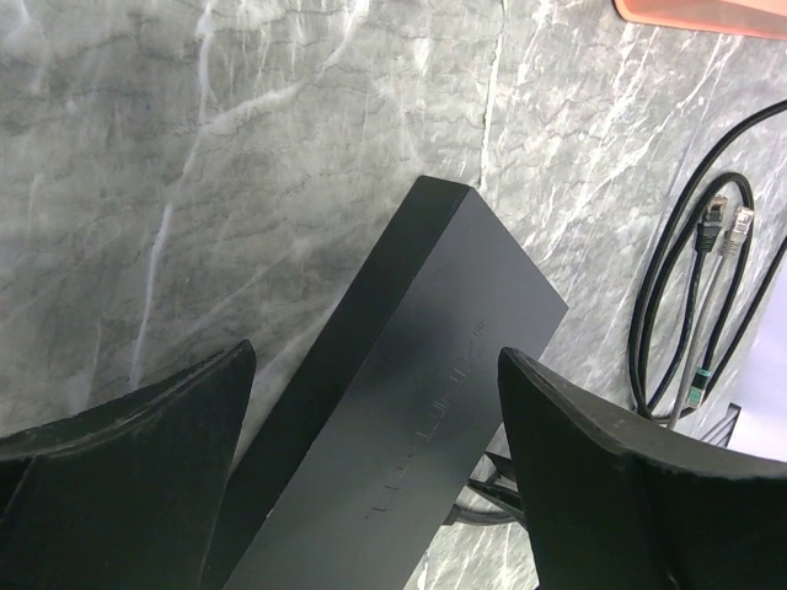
the box near (406, 406) distance from fingertips = 1.3 in
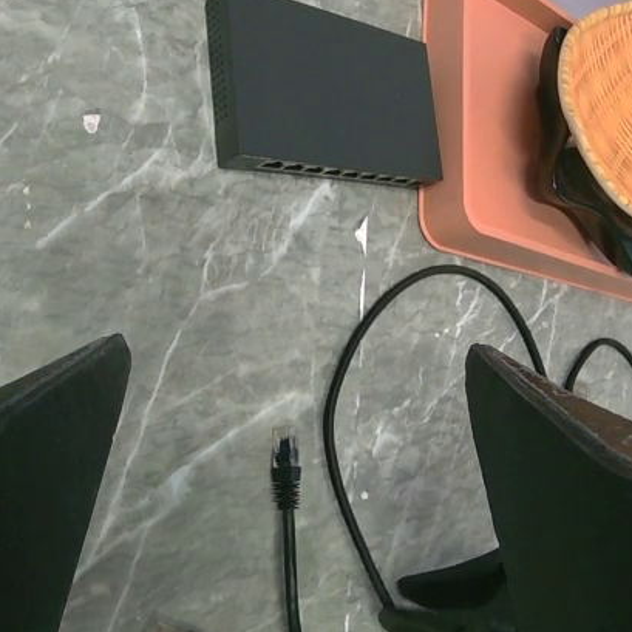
the terracotta-coloured tray near (482, 124) distance from fingertips = 14.6 in
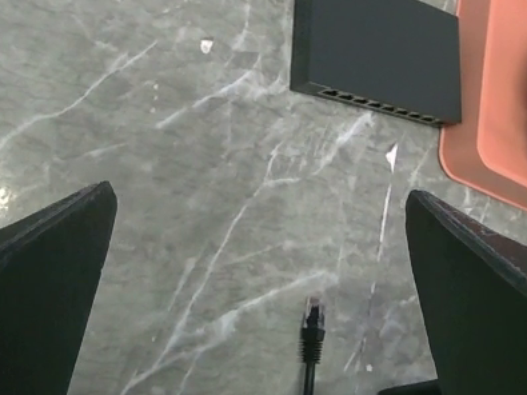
the black switch box near (374, 54) distance from fingertips = 11.0 in
